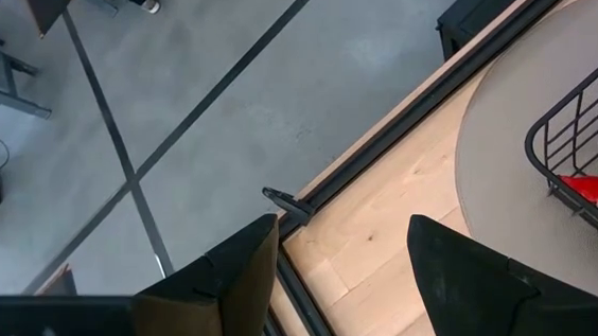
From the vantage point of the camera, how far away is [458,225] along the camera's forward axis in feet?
1.164

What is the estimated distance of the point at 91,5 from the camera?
2.682 m

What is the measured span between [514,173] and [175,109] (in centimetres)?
172.4

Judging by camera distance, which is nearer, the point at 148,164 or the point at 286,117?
the point at 286,117

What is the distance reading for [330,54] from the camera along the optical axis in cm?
143.8

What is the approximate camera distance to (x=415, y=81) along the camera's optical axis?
122.4 centimetres

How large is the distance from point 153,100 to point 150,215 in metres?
0.672

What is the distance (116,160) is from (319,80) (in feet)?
4.069

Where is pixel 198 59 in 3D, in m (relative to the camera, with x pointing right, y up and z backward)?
(-0.530, 0.572, -1.840)

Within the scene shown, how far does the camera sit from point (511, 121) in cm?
35.8

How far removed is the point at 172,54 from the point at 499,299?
2.158m

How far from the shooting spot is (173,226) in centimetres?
155.6

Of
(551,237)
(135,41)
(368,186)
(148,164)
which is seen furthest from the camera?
(135,41)

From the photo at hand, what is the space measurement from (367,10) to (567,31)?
3.878 ft

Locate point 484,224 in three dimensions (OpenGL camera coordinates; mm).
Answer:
(189, -57, -342)

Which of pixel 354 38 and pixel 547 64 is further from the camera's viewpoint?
pixel 354 38

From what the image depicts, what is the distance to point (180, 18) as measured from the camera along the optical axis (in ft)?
6.699

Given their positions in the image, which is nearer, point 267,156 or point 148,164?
point 267,156

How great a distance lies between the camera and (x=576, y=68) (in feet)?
1.120

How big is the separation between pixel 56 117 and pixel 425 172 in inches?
107.29

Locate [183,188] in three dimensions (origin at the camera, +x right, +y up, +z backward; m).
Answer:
(-0.530, -0.094, -1.598)

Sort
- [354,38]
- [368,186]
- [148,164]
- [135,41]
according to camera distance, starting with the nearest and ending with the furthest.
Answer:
[368,186], [354,38], [148,164], [135,41]

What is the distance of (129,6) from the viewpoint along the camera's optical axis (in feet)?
7.825
